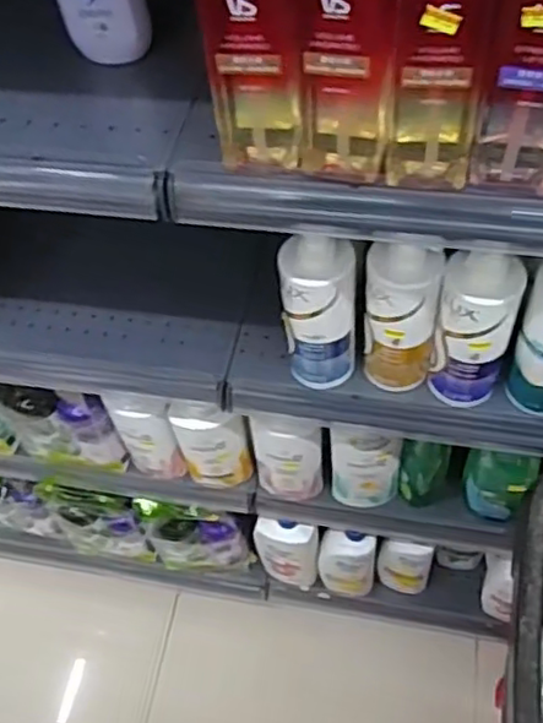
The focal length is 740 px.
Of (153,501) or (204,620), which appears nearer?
(153,501)

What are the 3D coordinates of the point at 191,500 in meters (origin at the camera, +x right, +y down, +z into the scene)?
(-0.126, 0.221, 1.189)

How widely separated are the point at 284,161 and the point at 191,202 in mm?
83

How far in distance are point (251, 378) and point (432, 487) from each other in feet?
1.190

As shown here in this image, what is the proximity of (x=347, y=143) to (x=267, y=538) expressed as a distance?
0.808 metres

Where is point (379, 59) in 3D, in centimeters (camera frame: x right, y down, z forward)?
(7.1, -19.8, 48.1)

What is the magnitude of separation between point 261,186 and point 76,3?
0.741 feet

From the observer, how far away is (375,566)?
51.14 inches

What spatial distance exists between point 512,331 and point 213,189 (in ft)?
1.153

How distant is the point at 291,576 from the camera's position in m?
1.332

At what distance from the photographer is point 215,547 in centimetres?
132.3

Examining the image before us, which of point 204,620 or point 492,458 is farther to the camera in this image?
point 204,620

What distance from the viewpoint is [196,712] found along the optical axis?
1.383 meters

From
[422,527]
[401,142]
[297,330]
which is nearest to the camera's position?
[401,142]

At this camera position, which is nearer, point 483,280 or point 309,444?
point 483,280

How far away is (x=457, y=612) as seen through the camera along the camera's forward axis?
130.6 cm

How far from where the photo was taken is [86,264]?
1.074 metres

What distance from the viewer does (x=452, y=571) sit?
1309mm

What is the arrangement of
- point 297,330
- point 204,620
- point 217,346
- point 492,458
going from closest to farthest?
point 297,330 → point 217,346 → point 492,458 → point 204,620

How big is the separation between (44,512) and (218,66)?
1.029m

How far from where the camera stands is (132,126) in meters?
0.628

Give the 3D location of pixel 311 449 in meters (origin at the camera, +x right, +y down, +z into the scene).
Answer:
(0.056, 0.120, 1.021)

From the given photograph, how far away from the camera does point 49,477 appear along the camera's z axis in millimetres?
1230
